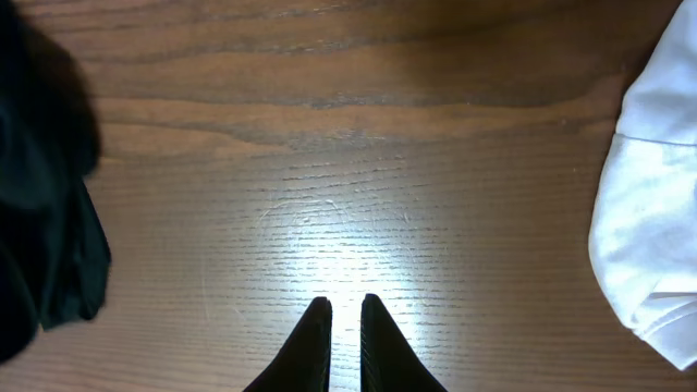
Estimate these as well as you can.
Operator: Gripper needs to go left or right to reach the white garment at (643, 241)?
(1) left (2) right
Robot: (2)
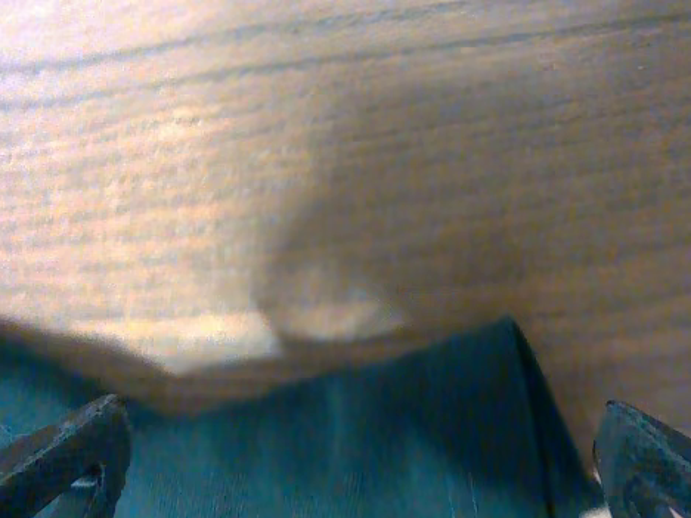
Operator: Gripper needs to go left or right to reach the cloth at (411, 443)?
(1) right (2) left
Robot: (1)
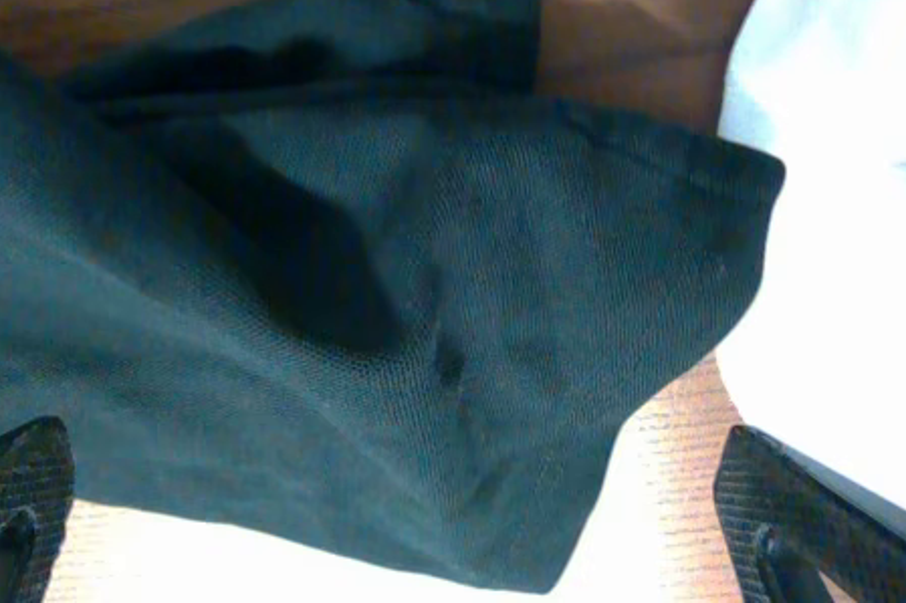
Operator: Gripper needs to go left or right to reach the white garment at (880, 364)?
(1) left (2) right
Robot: (2)
